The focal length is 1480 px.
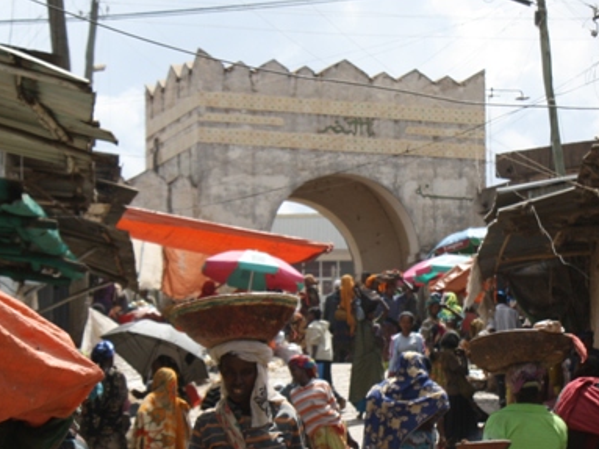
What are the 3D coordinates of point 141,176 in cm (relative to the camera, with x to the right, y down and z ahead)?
(-369, -113, 3494)

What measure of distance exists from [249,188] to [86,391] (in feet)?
97.5

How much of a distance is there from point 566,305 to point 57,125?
12.3 metres

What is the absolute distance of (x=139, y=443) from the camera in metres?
13.1

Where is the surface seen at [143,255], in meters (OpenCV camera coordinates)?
(-2.90, 0.59, 27.65)

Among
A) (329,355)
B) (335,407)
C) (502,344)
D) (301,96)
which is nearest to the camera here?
(502,344)

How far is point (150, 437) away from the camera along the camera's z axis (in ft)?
42.5

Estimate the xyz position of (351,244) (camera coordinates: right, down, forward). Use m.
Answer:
(1.40, 0.55, 39.97)

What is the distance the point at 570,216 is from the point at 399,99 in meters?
21.4

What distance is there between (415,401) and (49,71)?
5.99m

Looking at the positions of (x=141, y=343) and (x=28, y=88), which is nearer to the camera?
(x=28, y=88)

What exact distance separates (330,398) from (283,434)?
619 cm

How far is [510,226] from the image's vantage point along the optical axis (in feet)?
49.7

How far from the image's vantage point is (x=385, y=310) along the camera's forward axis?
22051mm

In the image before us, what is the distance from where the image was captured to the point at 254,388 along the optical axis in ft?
22.0

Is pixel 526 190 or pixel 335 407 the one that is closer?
pixel 335 407

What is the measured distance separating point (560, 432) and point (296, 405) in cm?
532

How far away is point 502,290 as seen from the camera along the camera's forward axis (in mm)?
21662

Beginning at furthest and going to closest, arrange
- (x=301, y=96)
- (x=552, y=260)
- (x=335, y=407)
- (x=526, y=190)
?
1. (x=301, y=96)
2. (x=552, y=260)
3. (x=526, y=190)
4. (x=335, y=407)

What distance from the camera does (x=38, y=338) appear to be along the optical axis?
4.70 metres

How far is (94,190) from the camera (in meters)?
13.5

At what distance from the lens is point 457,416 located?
15709mm

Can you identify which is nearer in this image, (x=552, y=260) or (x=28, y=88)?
(x=28, y=88)
